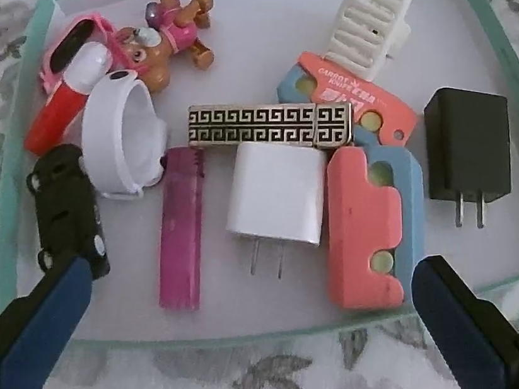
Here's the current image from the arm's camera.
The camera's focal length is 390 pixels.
width (the pink lighter) (centimeters): 2
which farther the shallow teal-rimmed box or the black toy car: shallow teal-rimmed box
camera depth of the pink lighter (centimeters): 18
the toy dog or the white charger at pixel (277, 197) farther away: toy dog
the patterned bar observed depth (centimeters): 18
the black charger at pixel (468, 149) depth estimate (centimeters): 16
